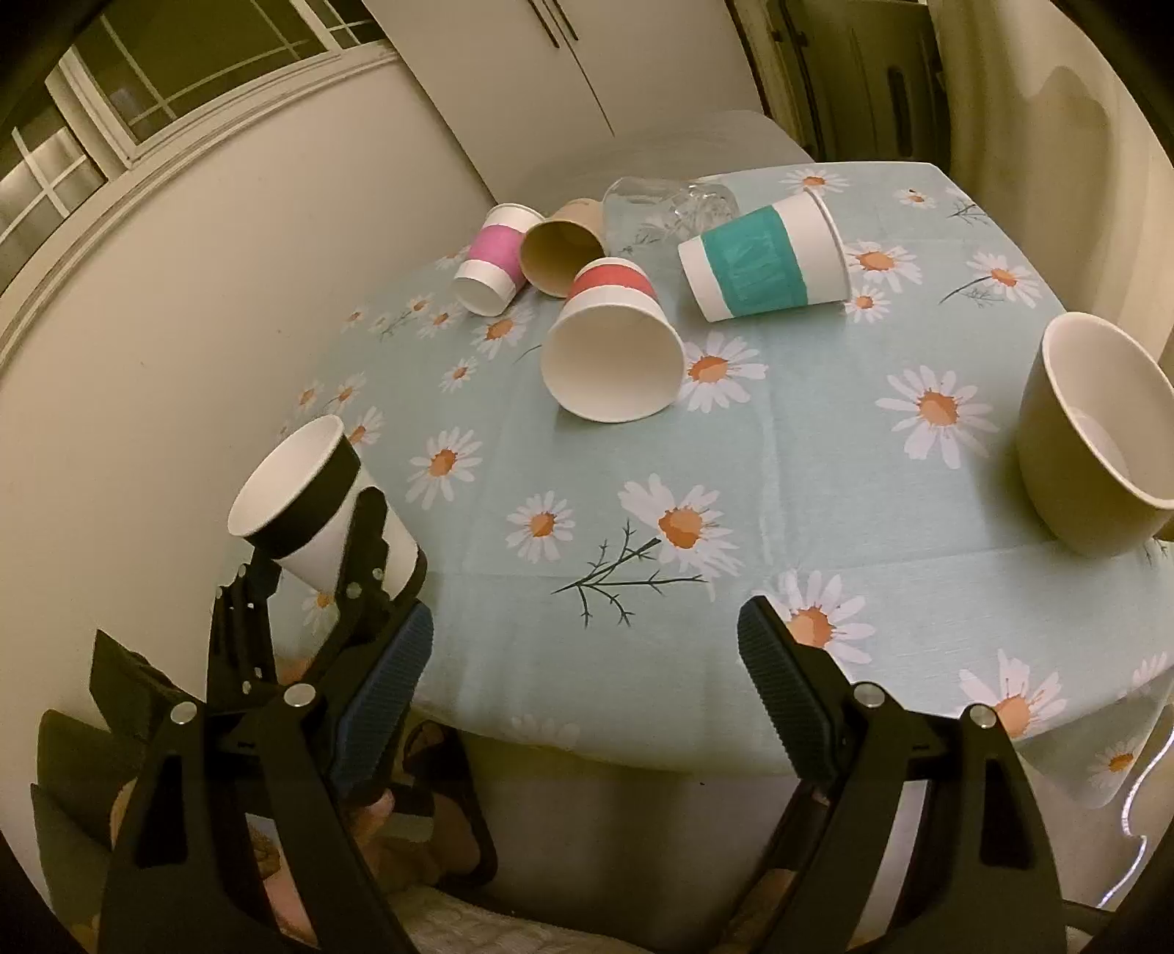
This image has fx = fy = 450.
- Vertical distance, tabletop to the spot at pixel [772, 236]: 0.058 m
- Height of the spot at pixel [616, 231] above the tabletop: 0.045 m
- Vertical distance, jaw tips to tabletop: 0.066 m
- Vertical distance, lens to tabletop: 0.185 m
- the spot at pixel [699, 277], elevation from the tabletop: 0.042 m
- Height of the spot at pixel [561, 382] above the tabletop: 0.036 m
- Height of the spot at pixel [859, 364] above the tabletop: 0.000 m
